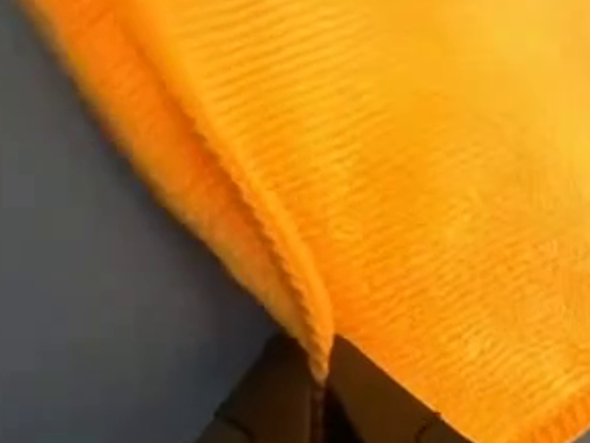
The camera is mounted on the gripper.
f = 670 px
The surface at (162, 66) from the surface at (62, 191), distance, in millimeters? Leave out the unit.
24

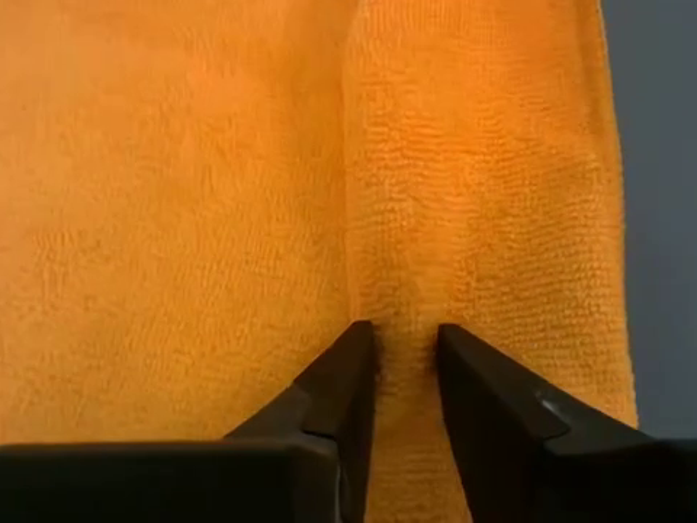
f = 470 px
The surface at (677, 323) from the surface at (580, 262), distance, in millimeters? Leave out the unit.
45

